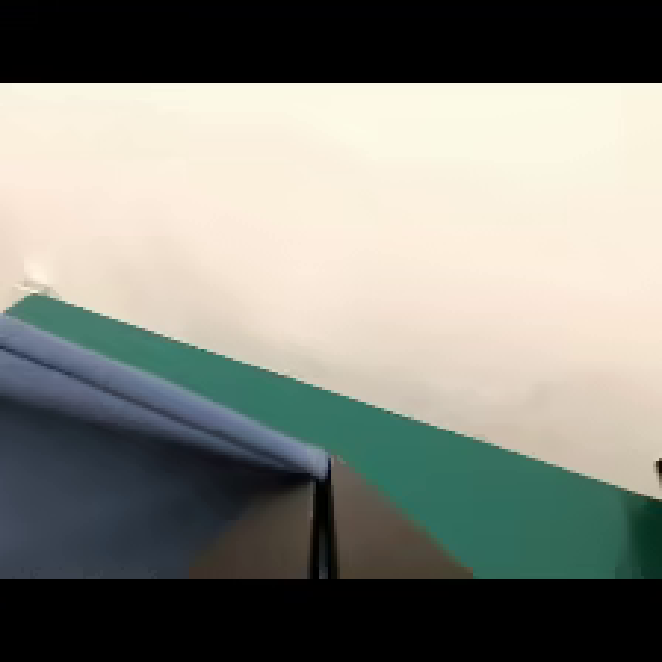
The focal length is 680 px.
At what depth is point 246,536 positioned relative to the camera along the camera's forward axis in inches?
4.63

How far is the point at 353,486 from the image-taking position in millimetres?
145

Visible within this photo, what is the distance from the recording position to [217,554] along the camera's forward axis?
0.111m
